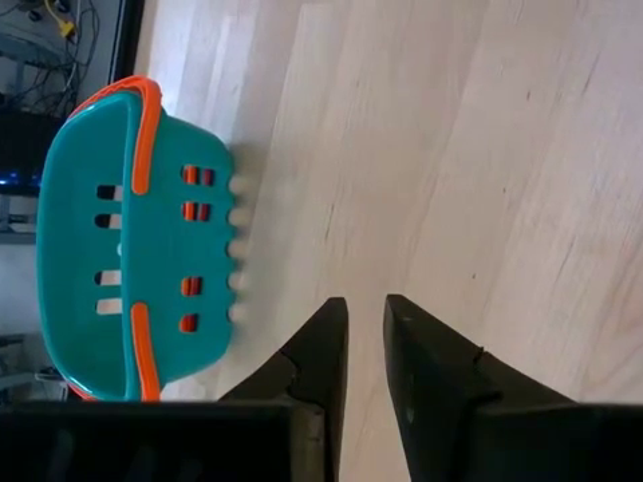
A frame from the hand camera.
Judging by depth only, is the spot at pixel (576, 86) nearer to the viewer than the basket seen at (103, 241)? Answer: yes
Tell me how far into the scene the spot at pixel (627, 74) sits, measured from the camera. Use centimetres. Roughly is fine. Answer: 19cm
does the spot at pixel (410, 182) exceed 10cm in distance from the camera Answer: yes
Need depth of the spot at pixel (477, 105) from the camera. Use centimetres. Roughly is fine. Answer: 23cm
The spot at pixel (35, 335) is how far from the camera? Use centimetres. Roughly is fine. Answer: 297cm
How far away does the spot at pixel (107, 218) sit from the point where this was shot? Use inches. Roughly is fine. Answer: 16in
